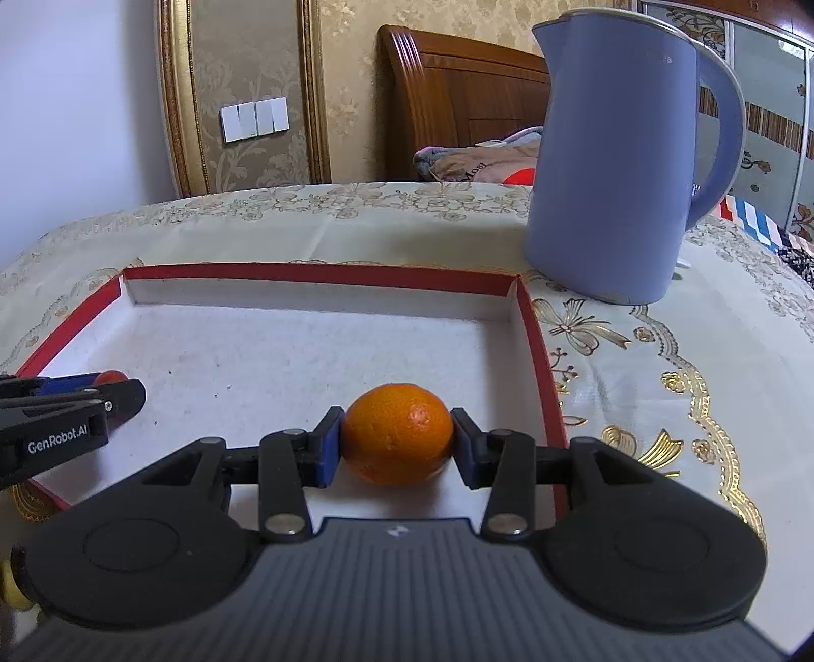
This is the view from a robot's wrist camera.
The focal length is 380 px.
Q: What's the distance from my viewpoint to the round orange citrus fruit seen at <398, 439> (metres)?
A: 0.114 metres.
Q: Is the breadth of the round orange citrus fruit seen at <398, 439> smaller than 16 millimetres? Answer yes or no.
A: No.
